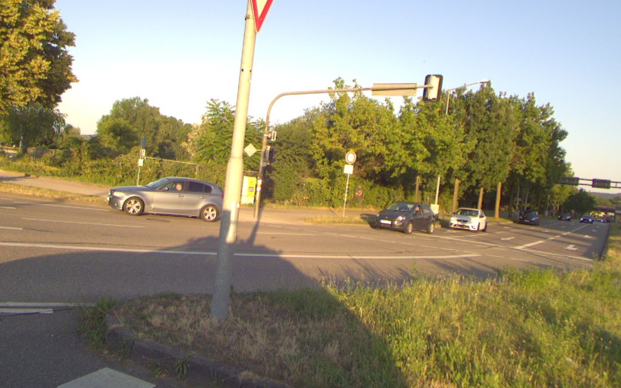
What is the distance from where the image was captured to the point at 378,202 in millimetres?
42802

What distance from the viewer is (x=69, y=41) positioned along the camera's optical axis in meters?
21.6

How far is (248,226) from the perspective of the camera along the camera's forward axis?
18.2 meters

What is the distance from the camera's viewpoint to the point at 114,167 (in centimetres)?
3026

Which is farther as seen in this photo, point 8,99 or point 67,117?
point 67,117

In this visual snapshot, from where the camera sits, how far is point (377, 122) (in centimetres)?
3432

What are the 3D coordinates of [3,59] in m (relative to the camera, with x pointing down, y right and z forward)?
(-4.56, -10.78, 16.92)

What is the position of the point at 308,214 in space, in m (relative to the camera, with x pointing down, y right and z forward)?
(1.08, -0.14, 28.33)

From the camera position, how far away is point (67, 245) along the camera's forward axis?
8.91 m

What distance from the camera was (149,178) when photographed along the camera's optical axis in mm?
29894

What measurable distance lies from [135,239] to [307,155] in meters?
27.1

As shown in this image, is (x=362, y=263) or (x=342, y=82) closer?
(x=362, y=263)

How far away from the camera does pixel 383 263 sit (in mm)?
12236

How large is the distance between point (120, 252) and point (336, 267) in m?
4.27

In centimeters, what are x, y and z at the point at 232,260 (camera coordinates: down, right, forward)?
(123, -149, 976)

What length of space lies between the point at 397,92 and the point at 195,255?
12.4m

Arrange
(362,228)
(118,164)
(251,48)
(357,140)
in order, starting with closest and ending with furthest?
(251,48), (362,228), (118,164), (357,140)

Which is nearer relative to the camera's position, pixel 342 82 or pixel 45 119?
pixel 342 82

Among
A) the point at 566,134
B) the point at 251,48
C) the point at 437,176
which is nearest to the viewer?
the point at 251,48

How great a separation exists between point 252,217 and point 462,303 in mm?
16427

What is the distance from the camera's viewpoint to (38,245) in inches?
330

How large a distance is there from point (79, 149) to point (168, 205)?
1878 cm

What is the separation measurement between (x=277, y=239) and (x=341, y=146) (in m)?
19.4
